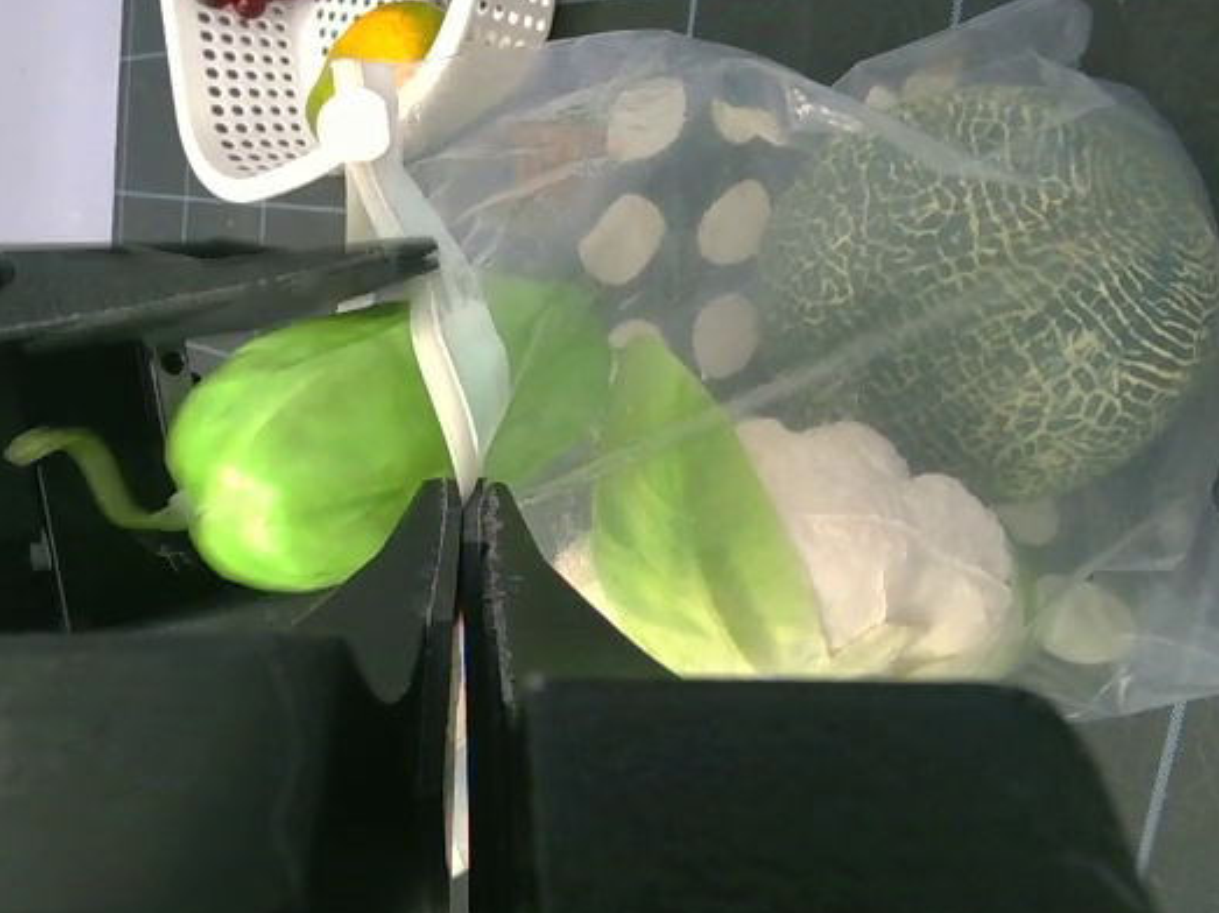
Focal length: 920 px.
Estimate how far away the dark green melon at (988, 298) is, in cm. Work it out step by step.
Actual size ≈ 13.2 cm
Edge pixels: (919, 466), (1069, 101)
Size in the image = √((1069 − 919)² + (466 − 101)²) = 395 px
Depth = focal length × actual size ÷ size in the image = 920 × 13.2 ÷ 395 = 30.7 cm
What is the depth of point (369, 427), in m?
0.165
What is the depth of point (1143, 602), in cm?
29.5
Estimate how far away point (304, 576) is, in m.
0.160
